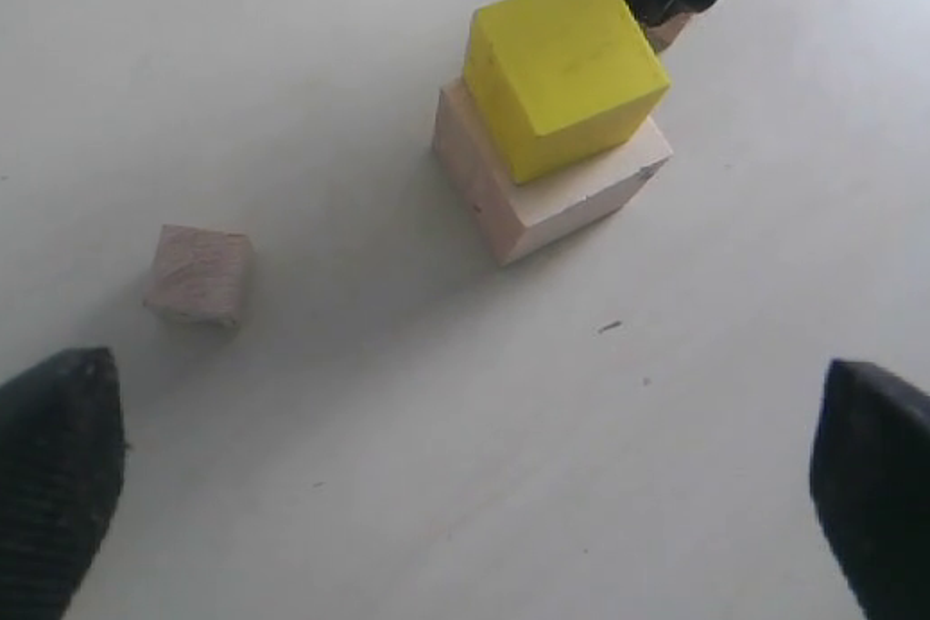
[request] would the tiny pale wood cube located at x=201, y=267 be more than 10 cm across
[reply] No
